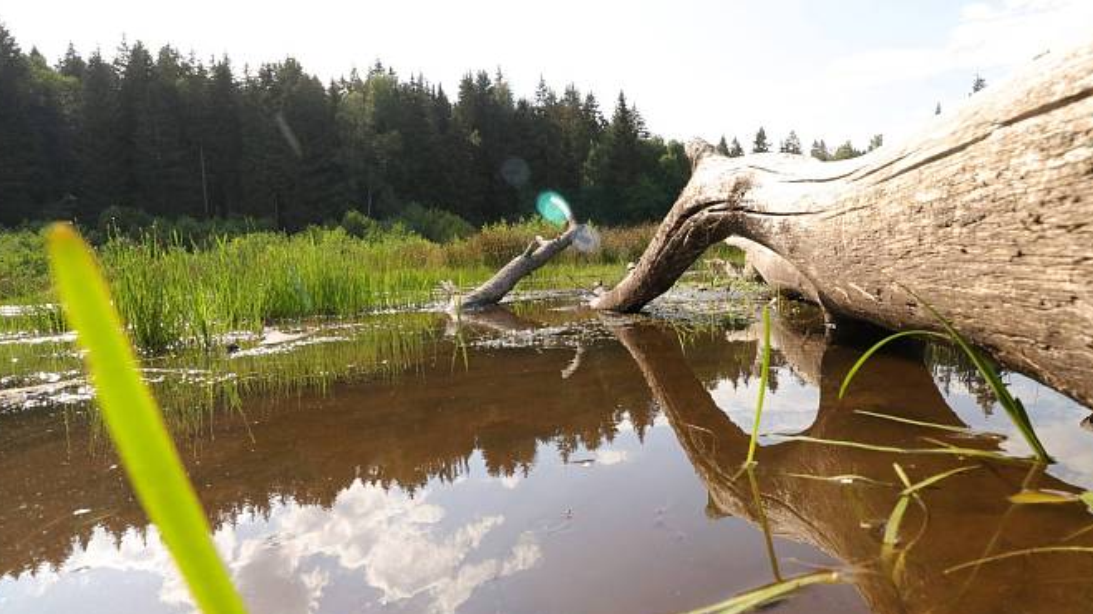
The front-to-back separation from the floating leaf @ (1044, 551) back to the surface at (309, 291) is 2.486 m.
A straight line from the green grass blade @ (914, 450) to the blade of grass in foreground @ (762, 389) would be 0.251 m long.
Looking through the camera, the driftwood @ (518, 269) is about 3.832 m away.
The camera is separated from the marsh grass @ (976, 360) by 0.914 m.
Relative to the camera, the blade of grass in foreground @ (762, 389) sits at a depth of 0.871 m.
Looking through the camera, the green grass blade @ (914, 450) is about 0.973 m away.
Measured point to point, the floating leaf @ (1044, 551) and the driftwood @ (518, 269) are 3.323 m apart.
